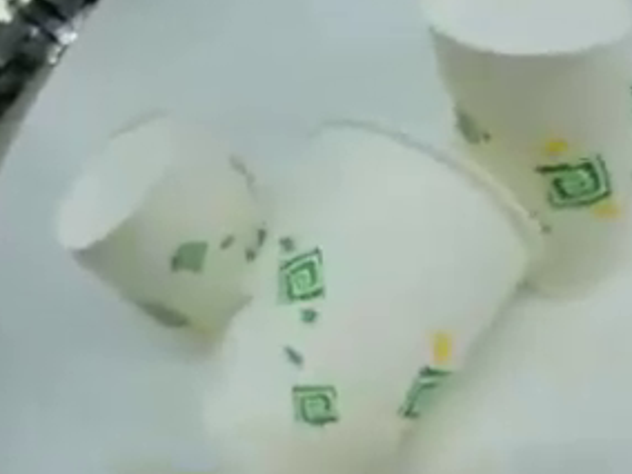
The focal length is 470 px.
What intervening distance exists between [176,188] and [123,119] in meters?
0.282

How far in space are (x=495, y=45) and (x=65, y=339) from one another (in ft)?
0.836

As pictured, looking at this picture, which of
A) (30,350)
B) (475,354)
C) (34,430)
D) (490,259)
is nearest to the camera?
(490,259)

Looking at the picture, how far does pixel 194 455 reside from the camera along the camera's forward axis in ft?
0.525

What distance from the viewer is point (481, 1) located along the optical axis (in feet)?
0.304

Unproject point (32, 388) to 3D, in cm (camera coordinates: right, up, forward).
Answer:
(-16.7, -8.7, 23.3)

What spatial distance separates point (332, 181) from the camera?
0.109 m

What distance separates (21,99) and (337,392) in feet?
16.409

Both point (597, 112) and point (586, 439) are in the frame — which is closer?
point (597, 112)

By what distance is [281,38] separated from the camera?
0.299 metres

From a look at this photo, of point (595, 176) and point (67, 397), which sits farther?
point (67, 397)

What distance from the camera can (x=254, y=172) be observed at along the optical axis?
232 mm

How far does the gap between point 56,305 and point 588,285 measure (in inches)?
11.13

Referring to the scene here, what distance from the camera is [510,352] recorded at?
0.430ft

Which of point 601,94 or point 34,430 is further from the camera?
point 34,430

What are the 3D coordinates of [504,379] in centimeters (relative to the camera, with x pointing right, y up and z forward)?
(5.7, -3.9, 12.8)

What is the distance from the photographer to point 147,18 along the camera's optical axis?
50.0 cm

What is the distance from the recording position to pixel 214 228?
124mm

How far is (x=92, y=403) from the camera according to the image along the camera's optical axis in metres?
0.201

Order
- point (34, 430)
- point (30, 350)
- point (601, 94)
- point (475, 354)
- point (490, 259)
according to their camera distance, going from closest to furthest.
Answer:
point (601, 94) → point (490, 259) → point (475, 354) → point (34, 430) → point (30, 350)

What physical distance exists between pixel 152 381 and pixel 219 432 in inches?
4.02

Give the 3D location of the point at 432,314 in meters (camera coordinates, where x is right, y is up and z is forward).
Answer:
(0.026, -0.016, 0.102)

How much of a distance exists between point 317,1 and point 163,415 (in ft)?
0.929
